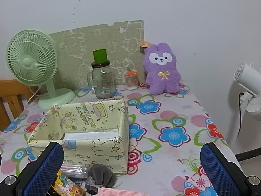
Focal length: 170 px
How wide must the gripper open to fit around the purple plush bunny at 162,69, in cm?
approximately 12.8 centimetres
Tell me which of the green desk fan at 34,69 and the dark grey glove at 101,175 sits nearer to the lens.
the dark grey glove
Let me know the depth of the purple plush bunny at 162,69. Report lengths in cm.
approximately 63.9 centimetres
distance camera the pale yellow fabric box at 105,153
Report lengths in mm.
approximately 296 millimetres
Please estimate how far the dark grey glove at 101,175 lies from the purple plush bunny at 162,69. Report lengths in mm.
approximately 467 millimetres
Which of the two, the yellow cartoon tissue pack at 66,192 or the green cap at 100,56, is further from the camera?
the green cap
